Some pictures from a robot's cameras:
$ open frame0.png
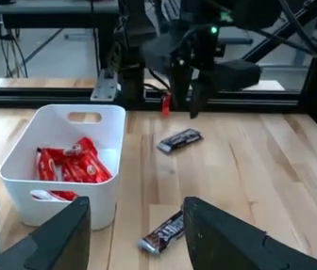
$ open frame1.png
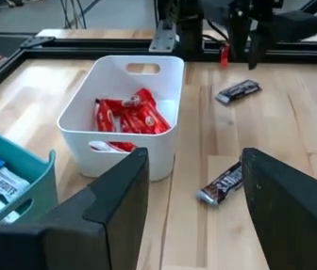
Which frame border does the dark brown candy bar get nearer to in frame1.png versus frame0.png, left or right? Right
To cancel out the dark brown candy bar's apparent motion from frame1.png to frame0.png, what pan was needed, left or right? Left
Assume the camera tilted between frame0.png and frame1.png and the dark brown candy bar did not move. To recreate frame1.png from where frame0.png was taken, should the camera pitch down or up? Down
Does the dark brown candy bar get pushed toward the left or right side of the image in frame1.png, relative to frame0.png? Right
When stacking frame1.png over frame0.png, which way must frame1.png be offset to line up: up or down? Down
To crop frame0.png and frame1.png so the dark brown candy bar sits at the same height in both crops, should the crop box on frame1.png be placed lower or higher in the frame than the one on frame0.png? Higher
